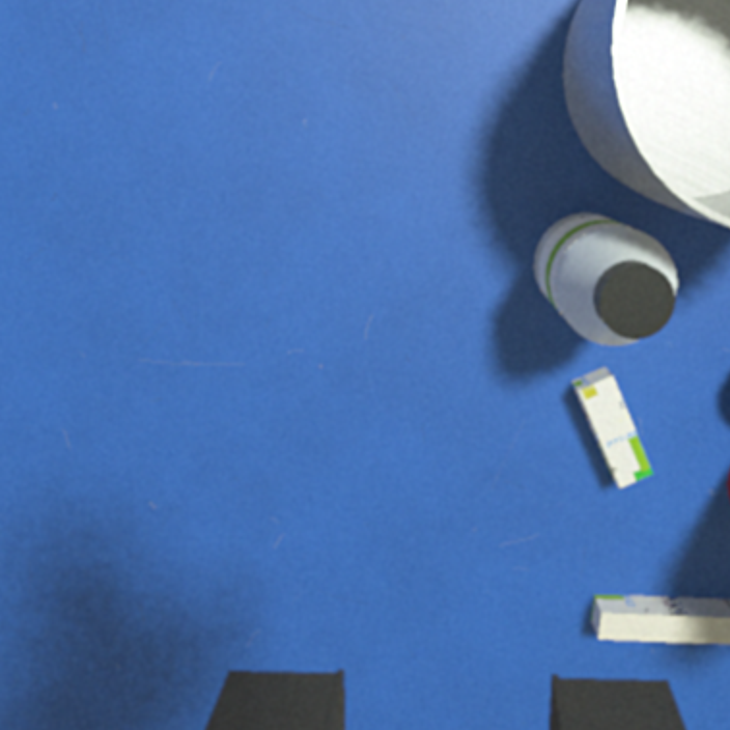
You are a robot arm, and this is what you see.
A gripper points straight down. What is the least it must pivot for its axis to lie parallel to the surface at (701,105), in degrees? 90°
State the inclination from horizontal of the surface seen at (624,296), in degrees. 0°
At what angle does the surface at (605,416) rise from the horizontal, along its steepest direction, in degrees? 0°
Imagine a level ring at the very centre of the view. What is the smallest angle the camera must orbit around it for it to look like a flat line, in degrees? 75°
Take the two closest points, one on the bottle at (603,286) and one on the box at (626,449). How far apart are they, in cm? 3.1 cm
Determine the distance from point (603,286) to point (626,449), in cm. 13.7 cm
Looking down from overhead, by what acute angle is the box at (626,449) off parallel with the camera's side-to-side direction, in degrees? 65°
